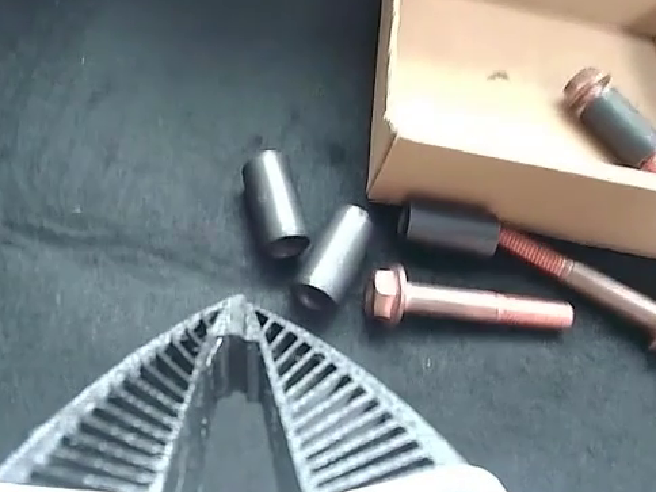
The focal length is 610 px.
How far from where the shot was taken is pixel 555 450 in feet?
0.628

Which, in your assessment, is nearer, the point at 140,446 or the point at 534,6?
the point at 140,446

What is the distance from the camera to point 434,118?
25.2 centimetres

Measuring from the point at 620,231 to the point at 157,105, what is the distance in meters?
0.176

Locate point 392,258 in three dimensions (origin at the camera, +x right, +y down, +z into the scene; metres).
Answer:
(0.022, 0.004, 0.214)

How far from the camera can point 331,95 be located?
0.247 metres

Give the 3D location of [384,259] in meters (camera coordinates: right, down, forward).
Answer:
(0.019, 0.005, 0.213)

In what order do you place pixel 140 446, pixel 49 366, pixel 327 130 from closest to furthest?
pixel 140 446
pixel 49 366
pixel 327 130

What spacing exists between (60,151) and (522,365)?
0.172 metres

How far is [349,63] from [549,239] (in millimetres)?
109

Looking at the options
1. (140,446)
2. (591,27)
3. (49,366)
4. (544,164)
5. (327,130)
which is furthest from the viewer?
(591,27)

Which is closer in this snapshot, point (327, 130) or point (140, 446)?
point (140, 446)

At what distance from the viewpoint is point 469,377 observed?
19.8 centimetres

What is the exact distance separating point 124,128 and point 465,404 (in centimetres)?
15.0

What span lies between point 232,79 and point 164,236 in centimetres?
7.7

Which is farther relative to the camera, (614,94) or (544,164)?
(614,94)

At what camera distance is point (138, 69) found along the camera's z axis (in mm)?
234

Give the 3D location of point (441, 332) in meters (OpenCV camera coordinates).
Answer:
(0.037, 0.028, 0.203)

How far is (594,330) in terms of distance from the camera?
0.216 m

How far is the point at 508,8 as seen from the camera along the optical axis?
11.86 inches

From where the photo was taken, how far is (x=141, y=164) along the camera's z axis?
21.2 centimetres

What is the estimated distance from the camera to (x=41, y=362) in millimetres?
172
